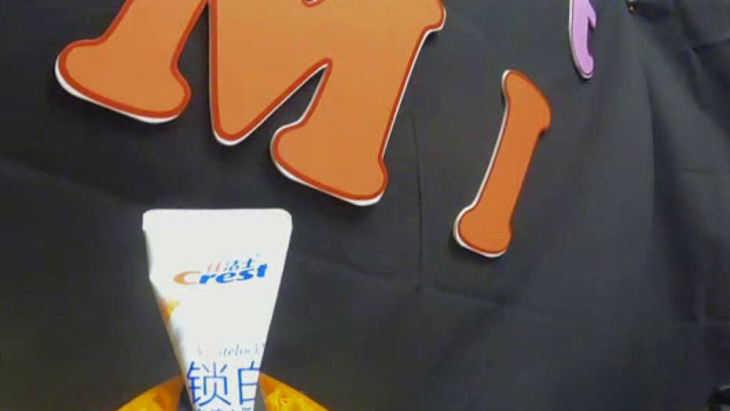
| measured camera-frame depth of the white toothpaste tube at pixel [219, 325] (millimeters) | 115 |
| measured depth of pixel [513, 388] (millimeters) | 914 |
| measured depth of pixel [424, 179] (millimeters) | 586 |
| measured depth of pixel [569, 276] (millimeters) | 943 |
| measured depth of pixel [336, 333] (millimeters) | 562 |
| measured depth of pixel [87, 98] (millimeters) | 307 |
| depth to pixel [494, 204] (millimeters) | 700 |
